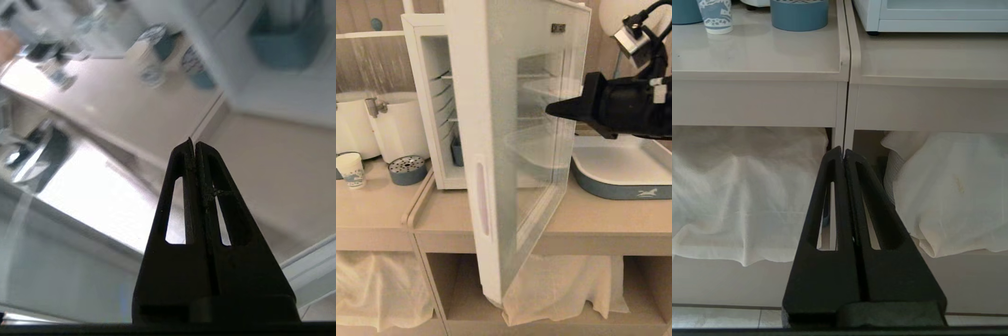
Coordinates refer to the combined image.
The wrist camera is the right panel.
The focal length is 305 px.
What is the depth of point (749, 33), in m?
0.58
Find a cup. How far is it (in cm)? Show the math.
Location: (716, 16)
Endpoints: (702, 17), (731, 15)
Apparent size = √((731 − 702)² + (17 − 15)²) = 29 px
Real size ≈ 5.4 cm
Distance = focal length × real size / apparent size = 305 × 5.4 / 29 = 56.8 cm
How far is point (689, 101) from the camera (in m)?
0.50
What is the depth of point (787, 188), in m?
0.77
